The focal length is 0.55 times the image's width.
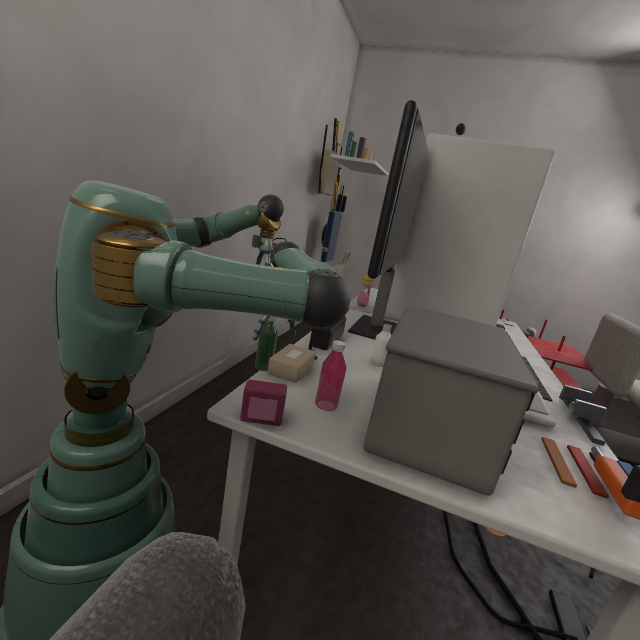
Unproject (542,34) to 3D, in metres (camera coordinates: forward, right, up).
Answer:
(2.728, 1.662, 2.132)

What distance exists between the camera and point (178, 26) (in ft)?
4.79

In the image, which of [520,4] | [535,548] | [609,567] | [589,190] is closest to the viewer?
[609,567]

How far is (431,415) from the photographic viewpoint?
693 mm

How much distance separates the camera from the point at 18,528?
0.73 meters

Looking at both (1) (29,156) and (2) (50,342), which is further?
(2) (50,342)

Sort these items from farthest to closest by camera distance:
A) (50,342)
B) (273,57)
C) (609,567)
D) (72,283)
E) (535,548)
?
(273,57), (535,548), (50,342), (609,567), (72,283)

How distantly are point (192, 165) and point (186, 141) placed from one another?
0.11 meters

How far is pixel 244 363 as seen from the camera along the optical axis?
8.922 ft

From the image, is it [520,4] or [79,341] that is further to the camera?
[520,4]

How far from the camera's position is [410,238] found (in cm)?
166.9

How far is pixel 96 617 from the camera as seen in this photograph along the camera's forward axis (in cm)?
29.5

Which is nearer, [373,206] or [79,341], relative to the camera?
[79,341]

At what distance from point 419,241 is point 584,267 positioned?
2.53 m

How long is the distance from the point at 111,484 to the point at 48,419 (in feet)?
2.97

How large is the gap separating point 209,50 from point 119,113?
2.044 ft

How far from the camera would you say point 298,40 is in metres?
2.37

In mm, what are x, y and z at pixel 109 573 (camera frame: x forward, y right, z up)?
(700, -404, -486)

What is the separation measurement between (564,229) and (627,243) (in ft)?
1.65

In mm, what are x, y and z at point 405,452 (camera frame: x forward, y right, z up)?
(727, 170, -264)

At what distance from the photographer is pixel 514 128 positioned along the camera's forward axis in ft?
10.56

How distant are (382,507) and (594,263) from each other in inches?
119.49

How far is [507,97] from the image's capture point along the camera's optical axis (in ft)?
10.45
